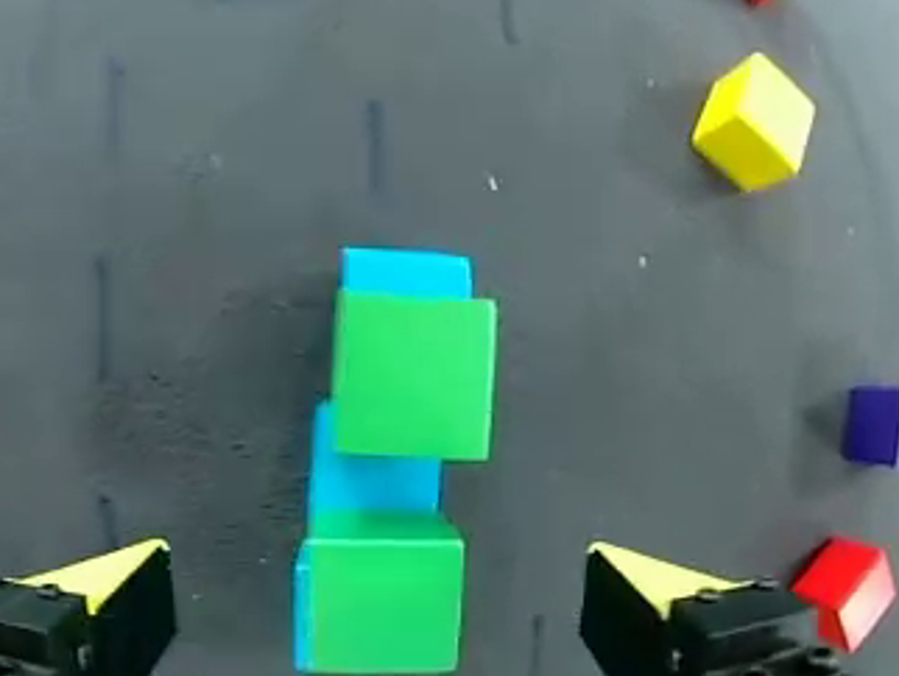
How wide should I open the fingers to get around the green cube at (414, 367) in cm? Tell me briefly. The estimated width of the green cube at (414, 367) is 3.0 cm.
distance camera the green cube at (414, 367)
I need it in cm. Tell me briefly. From the viewpoint of this photo, the green cube at (414, 367) is 10.9 cm away.
